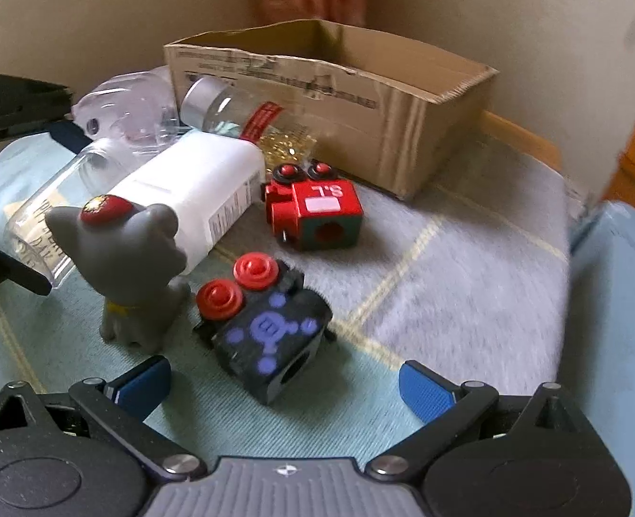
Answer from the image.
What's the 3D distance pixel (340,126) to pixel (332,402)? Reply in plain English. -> Pixel (340,126) and pixel (332,402) sit about 176 mm from each other.
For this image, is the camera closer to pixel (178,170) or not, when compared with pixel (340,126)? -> yes
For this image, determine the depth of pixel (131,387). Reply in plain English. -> Seen from the camera, pixel (131,387) lies at a depth of 92 mm.
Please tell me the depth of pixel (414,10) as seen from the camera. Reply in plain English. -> Looking through the camera, pixel (414,10) is about 771 mm away.
